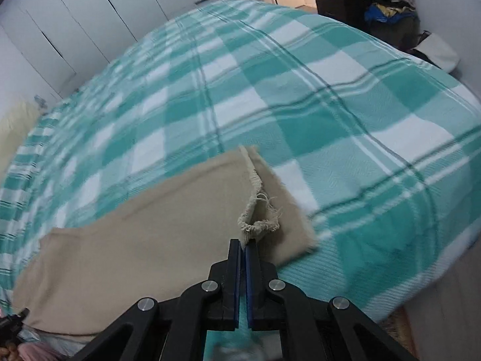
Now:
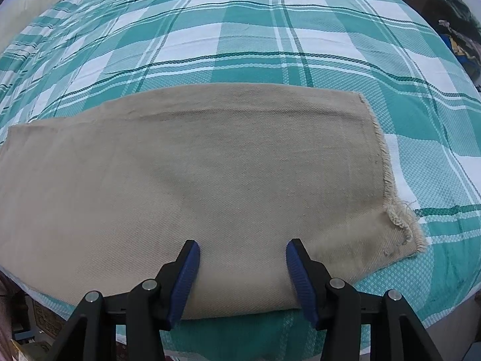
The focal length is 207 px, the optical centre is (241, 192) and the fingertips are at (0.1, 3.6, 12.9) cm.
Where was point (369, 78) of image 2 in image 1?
[270, 122]
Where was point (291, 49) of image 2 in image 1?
[210, 130]
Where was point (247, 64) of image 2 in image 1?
[183, 159]
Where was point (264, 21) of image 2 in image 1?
[192, 110]
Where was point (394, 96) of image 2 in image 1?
[296, 122]
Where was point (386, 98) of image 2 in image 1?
[285, 131]
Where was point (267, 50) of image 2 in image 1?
[194, 141]
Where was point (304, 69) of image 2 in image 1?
[219, 145]
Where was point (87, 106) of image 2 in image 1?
[97, 217]
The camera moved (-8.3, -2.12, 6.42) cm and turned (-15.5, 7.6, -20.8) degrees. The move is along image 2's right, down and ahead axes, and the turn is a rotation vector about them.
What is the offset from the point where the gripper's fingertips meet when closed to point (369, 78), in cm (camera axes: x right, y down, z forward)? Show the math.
Match in image 1: (270, 122)
Lens distortion: too large to triangulate
Depth by eye ~ 15.5 cm
Right of the camera ~ 12.9 cm
Down from the camera ~ -11.5 cm
Offset = (right, down, depth) - fingertips = (12.9, -11.5, 15.5) - (0.1, 3.6, 12.9) = (12.8, -15.1, 2.6) cm
Between the fingers? no
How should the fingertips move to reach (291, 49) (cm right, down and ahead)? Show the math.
Match in image 1: (210, 130)
Lens distortion: too large to triangulate
Depth by eye ~ 17.4 cm
Right of the camera ~ 5.3 cm
Down from the camera ~ -15.1 cm
Offset = (right, down, depth) - fingertips = (5.3, -15.1, 17.4) - (0.1, 3.6, 12.9) = (5.2, -18.7, 4.5) cm
Between the fingers? no
